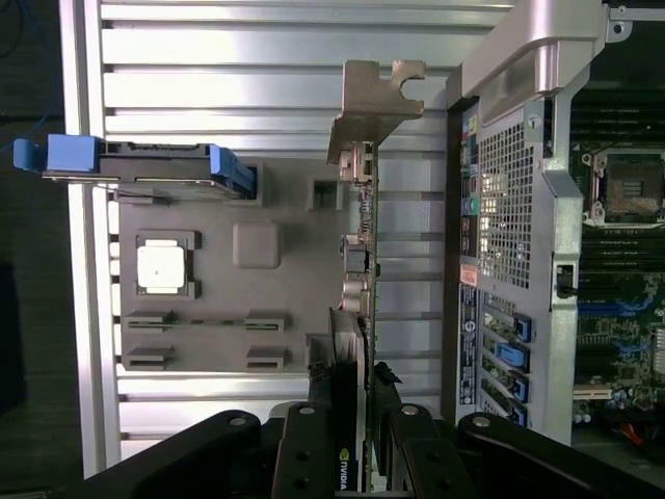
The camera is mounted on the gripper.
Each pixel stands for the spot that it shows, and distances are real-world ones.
### dist the spot at pixel [578, 106] to the spot at pixel [26, 135]?
Roughly 140.5 centimeters in a straight line.

### Say which is more distant from the camera: the spot at pixel [570, 242] or the spot at pixel [660, 185].
Looks like the spot at pixel [660, 185].

### How far from the camera would you say the spot at pixel [578, 106] is?
About 37.7 centimeters.

### Quick one: depth of the spot at pixel [26, 135]?
I'd estimate 118.9 centimeters.

### The spot at pixel [351, 199] — depth?
The spot at pixel [351, 199] sits about 39.5 centimeters away.

### The spot at pixel [99, 51] or the spot at pixel [218, 184], farther from camera?
the spot at pixel [99, 51]

### Between the spot at pixel [570, 242] and the spot at pixel [218, 184], what's the distance?
Roughly 21.3 centimeters in a straight line.

